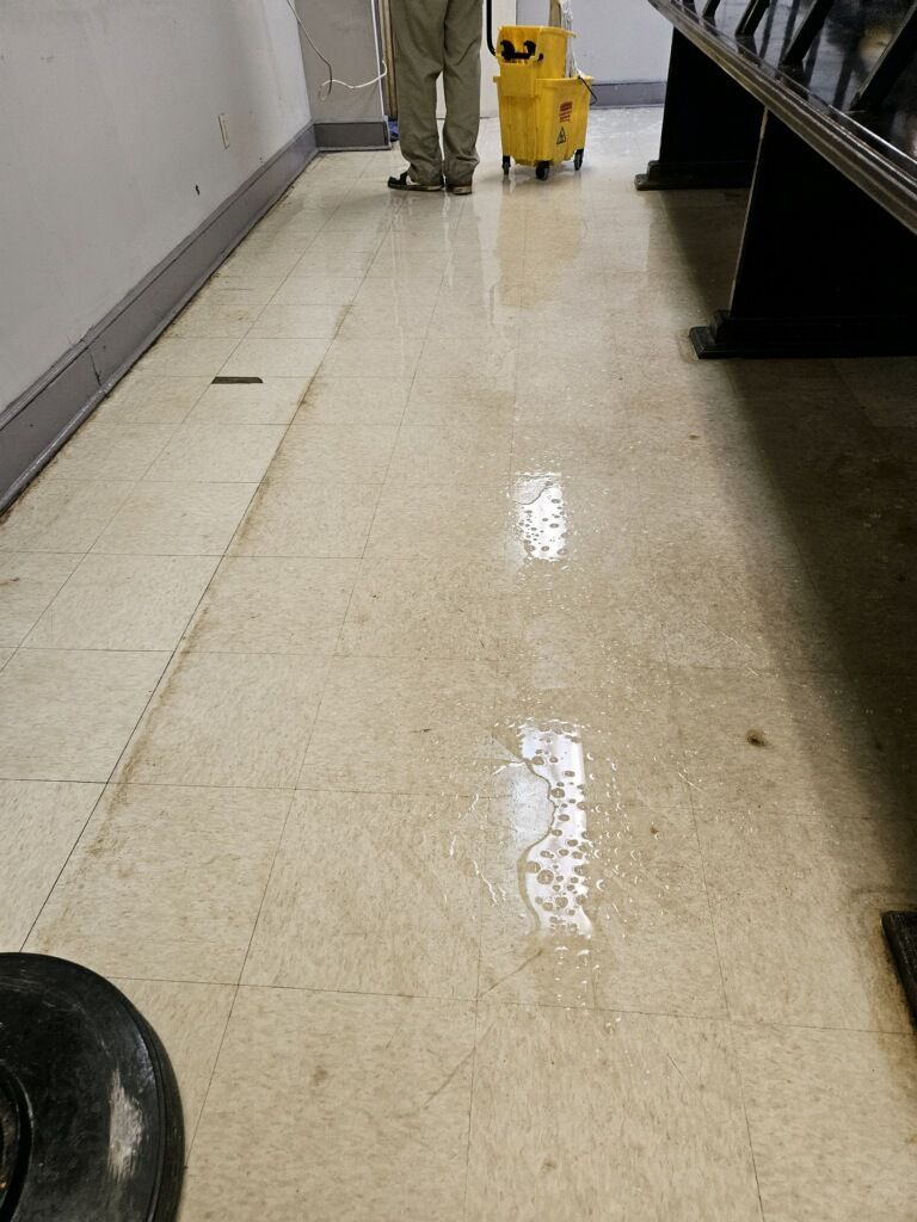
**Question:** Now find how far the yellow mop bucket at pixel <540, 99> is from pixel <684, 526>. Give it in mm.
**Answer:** About 2866 millimetres.

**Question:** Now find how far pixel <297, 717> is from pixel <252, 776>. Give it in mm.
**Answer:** About 152 millimetres.

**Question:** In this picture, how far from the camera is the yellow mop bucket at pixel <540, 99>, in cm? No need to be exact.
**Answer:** About 429 centimetres.

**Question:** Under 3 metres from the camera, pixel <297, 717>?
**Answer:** Yes.

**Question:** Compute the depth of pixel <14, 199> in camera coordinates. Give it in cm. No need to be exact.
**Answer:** About 253 centimetres.

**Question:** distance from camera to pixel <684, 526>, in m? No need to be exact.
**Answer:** About 2.31 metres.

